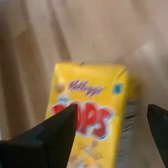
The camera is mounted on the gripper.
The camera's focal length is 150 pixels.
range to the yellow box at pixel 88,116 from gripper tips: 27 mm
